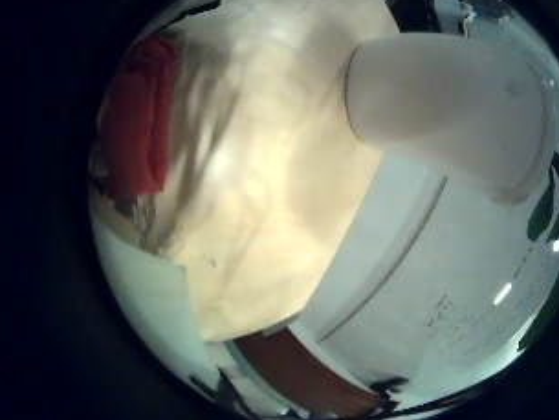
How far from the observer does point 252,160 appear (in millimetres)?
115

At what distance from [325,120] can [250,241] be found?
0.507 feet

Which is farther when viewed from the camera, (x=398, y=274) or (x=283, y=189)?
(x=398, y=274)

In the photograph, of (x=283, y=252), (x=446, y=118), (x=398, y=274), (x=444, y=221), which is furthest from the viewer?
(x=398, y=274)

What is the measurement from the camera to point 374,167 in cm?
20.6

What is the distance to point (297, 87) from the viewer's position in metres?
0.088

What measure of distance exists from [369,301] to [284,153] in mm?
967

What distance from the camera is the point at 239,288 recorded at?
20.6 centimetres

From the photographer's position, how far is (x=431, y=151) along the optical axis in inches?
2.35

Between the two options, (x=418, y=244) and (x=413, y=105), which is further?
(x=418, y=244)

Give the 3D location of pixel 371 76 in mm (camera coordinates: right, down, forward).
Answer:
(68, -117, 64)

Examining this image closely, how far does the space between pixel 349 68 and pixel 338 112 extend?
5.2 centimetres

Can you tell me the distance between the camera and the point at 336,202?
0.203 metres

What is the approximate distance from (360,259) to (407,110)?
83.5cm

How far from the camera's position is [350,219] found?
26.2 cm

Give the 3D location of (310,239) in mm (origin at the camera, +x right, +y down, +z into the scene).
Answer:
(48, 48, 222)

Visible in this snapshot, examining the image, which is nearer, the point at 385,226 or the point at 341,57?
the point at 341,57

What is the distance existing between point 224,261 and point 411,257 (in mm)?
748

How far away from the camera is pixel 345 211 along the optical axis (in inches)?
9.17

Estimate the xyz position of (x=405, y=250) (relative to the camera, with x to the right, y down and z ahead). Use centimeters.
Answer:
(58.6, 23.9, 48.1)

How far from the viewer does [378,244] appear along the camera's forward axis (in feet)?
1.980

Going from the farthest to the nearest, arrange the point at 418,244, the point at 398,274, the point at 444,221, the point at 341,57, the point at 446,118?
the point at 398,274
the point at 418,244
the point at 444,221
the point at 341,57
the point at 446,118

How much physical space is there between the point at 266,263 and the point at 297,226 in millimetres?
70
